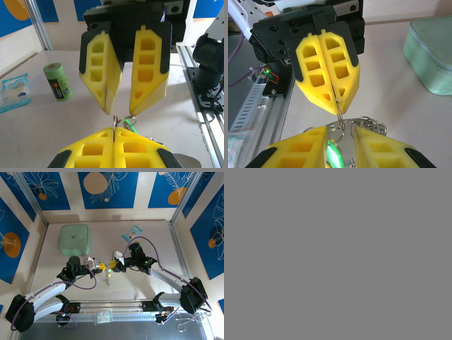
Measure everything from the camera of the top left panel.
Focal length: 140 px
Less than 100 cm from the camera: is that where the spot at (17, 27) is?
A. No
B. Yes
B

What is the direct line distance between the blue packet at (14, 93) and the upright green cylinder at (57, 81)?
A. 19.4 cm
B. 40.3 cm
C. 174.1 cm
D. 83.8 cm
A

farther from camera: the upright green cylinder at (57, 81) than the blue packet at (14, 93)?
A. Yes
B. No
B

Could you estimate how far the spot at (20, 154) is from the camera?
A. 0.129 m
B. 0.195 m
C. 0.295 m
C

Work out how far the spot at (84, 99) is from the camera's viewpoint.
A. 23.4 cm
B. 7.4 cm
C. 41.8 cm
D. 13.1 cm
C

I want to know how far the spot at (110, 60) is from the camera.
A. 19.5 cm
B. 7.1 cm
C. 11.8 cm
C

